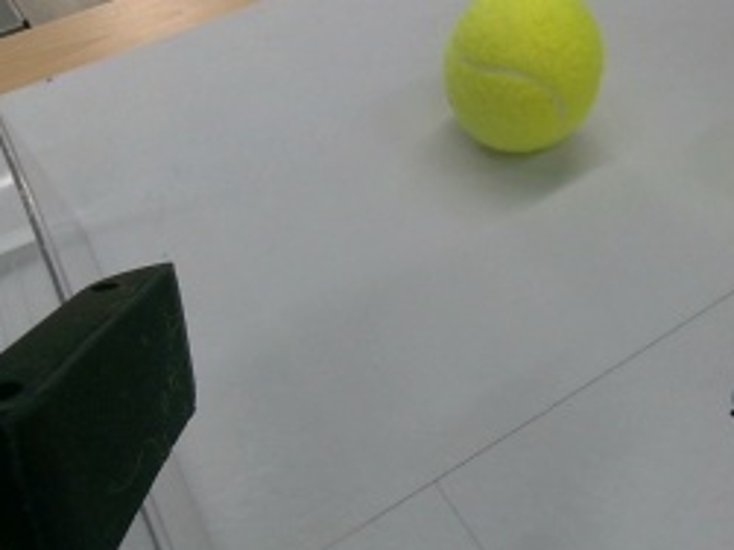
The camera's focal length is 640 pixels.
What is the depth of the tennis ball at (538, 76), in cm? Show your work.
Actual span: about 6.0 cm
Edge pixels: (445, 76), (598, 76)
Span in the image = 598 - 445 = 153 px
Distance from the camera = focal length * actual span / span in the image = 640 * 6.0 / 153 = 25.1 cm
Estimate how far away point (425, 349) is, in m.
0.231
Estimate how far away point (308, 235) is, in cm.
26.4
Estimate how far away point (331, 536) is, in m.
0.195
